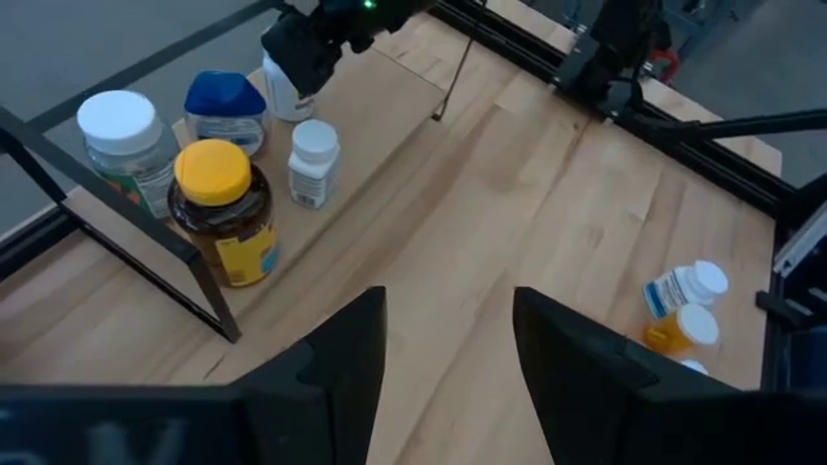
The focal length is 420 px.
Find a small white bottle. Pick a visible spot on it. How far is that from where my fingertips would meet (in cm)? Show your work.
Where the fingertips would meet: at (455, 309), depth ≈ 11.0 cm
Small white bottle: at (314, 156), depth ≈ 37.6 cm
Ahead = object depth − fingertip depth = 37.6 − 11.0 = 26.6 cm
Right of the fingertips ≈ -10.1 cm
Down from the fingertips ≈ -9.0 cm
Distance = √(ahead² + right² + down²) = √(26.6² + (-10.1)² + (-9.0)²) = 29.8 cm
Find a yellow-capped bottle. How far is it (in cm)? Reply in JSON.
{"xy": [220, 199], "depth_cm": 27.9}
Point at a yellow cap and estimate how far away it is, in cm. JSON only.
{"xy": [213, 175], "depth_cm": 27.7}
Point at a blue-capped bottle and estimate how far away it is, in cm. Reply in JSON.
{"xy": [225, 105], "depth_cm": 37.3}
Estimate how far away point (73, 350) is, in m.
0.361
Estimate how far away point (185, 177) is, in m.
0.272
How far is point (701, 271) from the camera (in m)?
0.467
